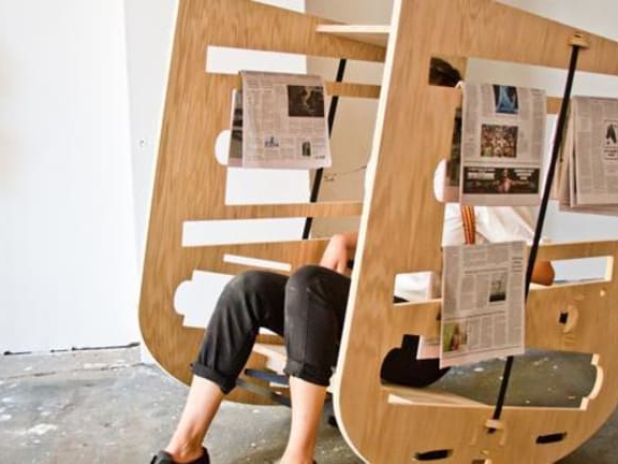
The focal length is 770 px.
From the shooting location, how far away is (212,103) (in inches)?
68.8

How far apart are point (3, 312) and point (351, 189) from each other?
1.32 m

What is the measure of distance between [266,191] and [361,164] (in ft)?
1.86

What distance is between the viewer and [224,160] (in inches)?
82.7

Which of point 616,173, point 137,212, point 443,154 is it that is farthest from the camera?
point 137,212

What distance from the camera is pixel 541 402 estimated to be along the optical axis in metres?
2.21

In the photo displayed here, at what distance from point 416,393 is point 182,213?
0.66 m

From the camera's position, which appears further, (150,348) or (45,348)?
(45,348)

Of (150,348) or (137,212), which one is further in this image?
(137,212)

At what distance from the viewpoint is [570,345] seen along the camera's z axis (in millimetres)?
1633

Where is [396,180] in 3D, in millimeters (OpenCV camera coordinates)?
(148, -86, 1306)

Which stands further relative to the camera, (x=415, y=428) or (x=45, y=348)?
(x=45, y=348)

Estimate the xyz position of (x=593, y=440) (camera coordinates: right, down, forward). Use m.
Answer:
(0.70, 0.52, 1.91)

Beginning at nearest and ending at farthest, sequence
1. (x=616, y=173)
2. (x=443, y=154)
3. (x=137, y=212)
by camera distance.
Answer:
(x=443, y=154) < (x=616, y=173) < (x=137, y=212)

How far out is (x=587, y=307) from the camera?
1647mm

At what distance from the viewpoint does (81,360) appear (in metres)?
2.60

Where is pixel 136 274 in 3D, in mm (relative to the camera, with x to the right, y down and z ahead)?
(-589, 145, 2655)

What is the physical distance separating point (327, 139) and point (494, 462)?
82cm

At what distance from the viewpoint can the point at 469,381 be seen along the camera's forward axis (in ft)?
7.73

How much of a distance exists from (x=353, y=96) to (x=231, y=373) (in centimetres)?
76

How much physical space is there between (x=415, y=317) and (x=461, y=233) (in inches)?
11.0

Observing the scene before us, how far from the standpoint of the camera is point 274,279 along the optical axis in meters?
1.63

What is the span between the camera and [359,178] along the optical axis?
2.98 metres
